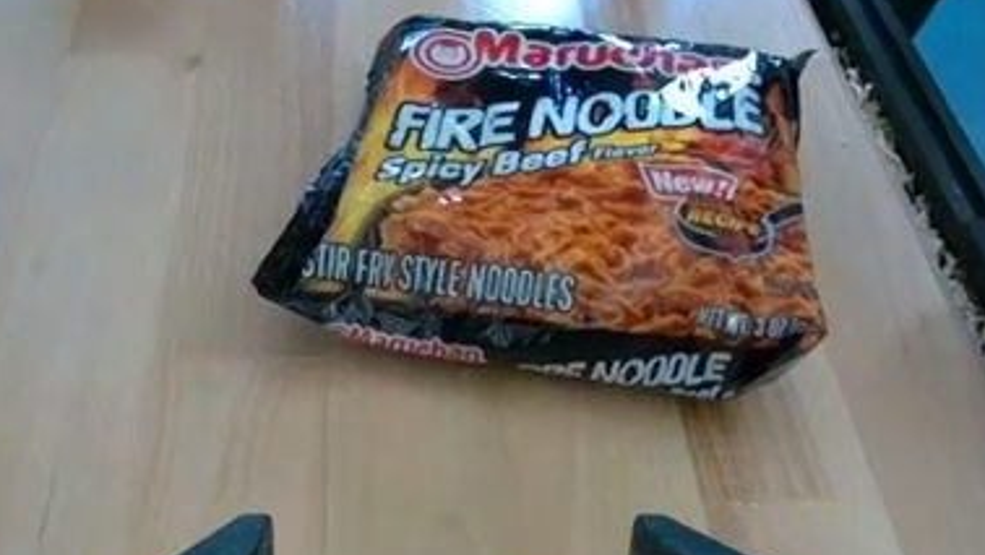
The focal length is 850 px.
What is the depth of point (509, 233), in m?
0.214
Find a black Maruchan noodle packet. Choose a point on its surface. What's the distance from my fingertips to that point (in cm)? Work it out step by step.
Where the fingertips would meet: at (448, 548), depth ≈ 11.0 cm
Black Maruchan noodle packet: at (545, 225), depth ≈ 21.3 cm
Forward = object depth - fingertip depth = 21.3 - 11.0 = 10.3 cm
Right of the fingertips ≈ 3.4 cm
Down from the fingertips ≈ -6.3 cm
Distance = √(forward² + right² + down²) = √(10.3² + 3.4² + (-6.3)²) = 12.5 cm
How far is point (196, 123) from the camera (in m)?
0.279
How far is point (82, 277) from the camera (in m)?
0.241
